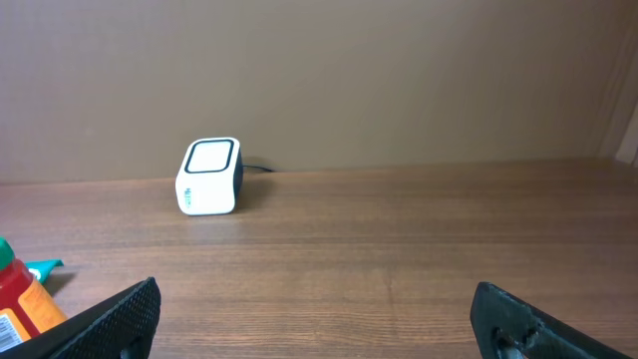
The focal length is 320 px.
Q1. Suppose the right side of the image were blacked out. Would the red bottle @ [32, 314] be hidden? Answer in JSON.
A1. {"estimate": "no"}

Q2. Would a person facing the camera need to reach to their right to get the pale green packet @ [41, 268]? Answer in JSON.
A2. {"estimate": "yes"}

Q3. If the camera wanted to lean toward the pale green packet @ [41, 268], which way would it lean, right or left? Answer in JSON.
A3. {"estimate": "left"}

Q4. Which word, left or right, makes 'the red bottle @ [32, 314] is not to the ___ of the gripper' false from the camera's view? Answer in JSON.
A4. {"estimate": "left"}

